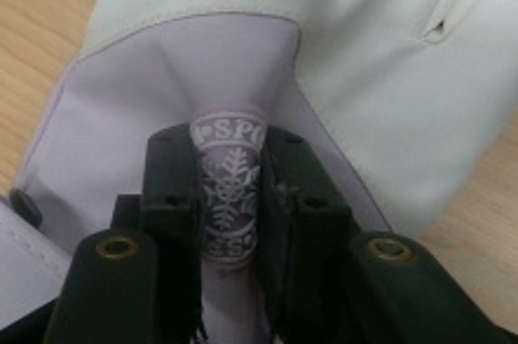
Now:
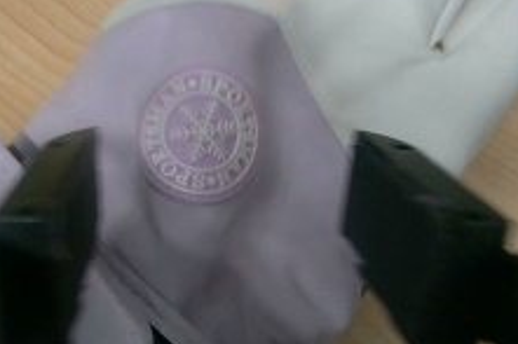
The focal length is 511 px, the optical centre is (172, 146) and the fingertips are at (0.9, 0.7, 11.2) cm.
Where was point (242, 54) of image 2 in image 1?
[261, 77]
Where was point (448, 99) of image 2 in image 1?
[444, 91]
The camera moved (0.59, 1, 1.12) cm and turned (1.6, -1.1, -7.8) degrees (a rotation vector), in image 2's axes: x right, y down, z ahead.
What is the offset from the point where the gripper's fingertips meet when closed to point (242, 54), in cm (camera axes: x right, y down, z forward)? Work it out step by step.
In image 1: (261, 77)
Lens distortion: small
With the camera's turn undone = (261, 77) rotated by (-1.6, 1.1, 7.8) degrees = (278, 105)
Disparity in y = 105 - 54 = 51 px
Pixels from centre = 105 - 146 = -41 px
Depth = (focal length * move down - pixels from centre * move ahead) / disparity = (511 * 1 - (-41) * 1.12) / 51 = (511 - (-45.92)) / 51 = 556.92 / 51 = 10.9 cm
Right of the camera = (x - centre x) * depth / focal length = (242 - 172) * 10.9 / 511 = 1.5 cm
Down from the camera = (y - centre y) * depth / focal length = (54 - 146) * 10.9 / 511 = -2.0 cm
From the fingertips = (right, down, depth) - fingertips = (1.5, -2.0, 10.9) - (0.9, 0.7, 11.2) = (0.6, -2.7, -0.3) cm
Would the fingertips close on that exact spot? no
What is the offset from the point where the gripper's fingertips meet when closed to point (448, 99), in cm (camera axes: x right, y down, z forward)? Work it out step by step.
In image 1: (444, 91)
Lens distortion: small
With the camera's turn undone = (444, 91) rotated by (-1.6, 1.1, 7.8) degrees = (460, 143)
Disparity in y = 143 - 99 = 44 px
Pixels from centre = 143 - 146 = -3 px
Depth = (focal length * move down - pixels from centre * move ahead) / disparity = (511 * 1 - (-3) * 1.12) / 44 = (511 - (-3.36)) / 44 = 514.36 / 44 = 11.7 cm
Right of the camera = (x - centre x) * depth / focal length = (448 - 172) * 11.7 / 511 = 6.3 cm
Down from the camera = (y - centre y) * depth / focal length = (99 - 146) * 11.7 / 511 = -1.1 cm
From the fingertips = (right, down, depth) - fingertips = (6.3, -1.1, 11.7) - (0.9, 0.7, 11.2) = (5.4, -1.8, 0.5) cm
Would the fingertips close on that exact spot? no
